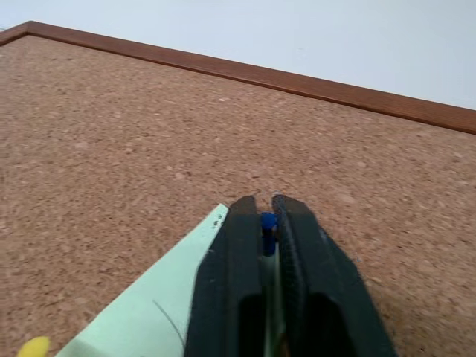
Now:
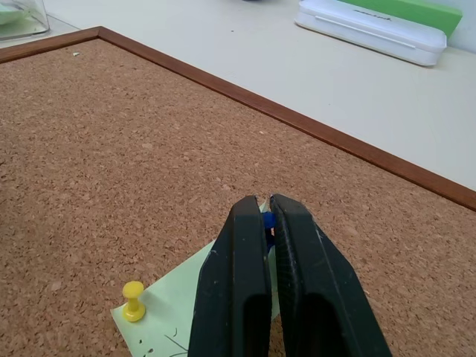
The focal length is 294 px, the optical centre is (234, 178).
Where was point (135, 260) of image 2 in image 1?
[61, 297]
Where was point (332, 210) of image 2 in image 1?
[318, 178]
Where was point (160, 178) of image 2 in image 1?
[96, 182]
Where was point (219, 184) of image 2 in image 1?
[170, 174]
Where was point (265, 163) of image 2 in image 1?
[227, 135]
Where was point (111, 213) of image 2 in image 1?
[32, 240]
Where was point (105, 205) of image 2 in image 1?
[25, 231]
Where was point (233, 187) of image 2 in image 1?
[188, 173]
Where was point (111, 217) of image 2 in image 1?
[31, 245]
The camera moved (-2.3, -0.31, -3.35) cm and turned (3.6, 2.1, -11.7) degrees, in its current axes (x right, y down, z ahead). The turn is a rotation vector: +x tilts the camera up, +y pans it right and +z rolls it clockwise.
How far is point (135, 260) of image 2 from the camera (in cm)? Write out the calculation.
Match in image 1: (61, 297)
Lens distortion: small
With the camera's turn undone = (61, 297) rotated by (-3.6, -2.1, 11.7) degrees = (18, 281)
Disparity in x = 18 − 135 = -117 px
Pixels from centre = 18 − 234 = -216 px
Depth = (focal length × move right − pixels from centre × move ahead) / disparity = (294 × (-2.3) − (-216) × (-3.35)) / (-117) = (-676.2 − 723.6) / (-117) = -1399.8 / (-117) = 12.0 cm
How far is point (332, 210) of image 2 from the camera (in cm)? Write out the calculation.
Match in image 1: (318, 178)
Lens distortion: small
With the camera's turn undone = (318, 178) rotated by (-3.6, -2.1, 11.7) degrees = (303, 212)
Disparity in x = 303 − 332 = -29 px
Pixels from centre = 303 − 234 = 69 px
Depth = (focal length × move right − pixels from centre × move ahead) / disparity = (294 × (-2.3) − 69 × (-3.35)) / (-29) = (-676.2 − (-231.15)) / (-29) = -445.05 / (-29) = 15.3 cm
